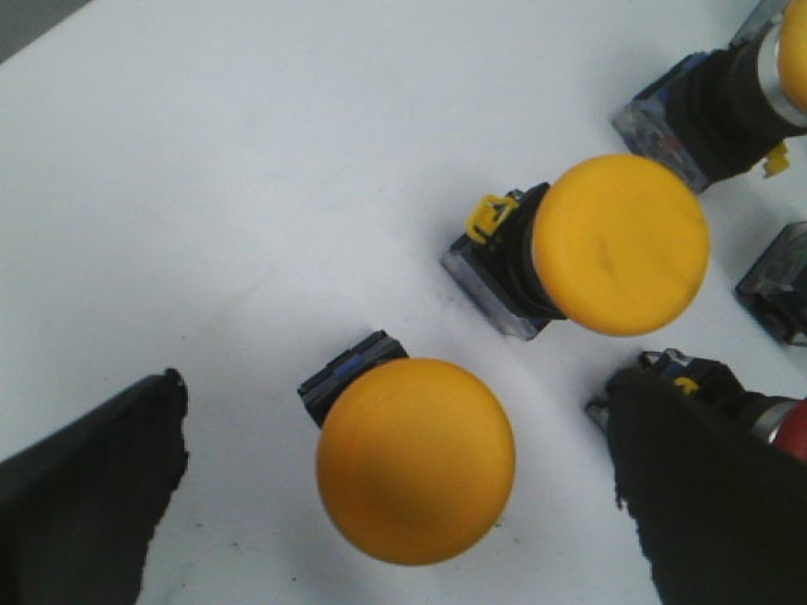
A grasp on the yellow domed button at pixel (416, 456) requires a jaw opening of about 0.037m.
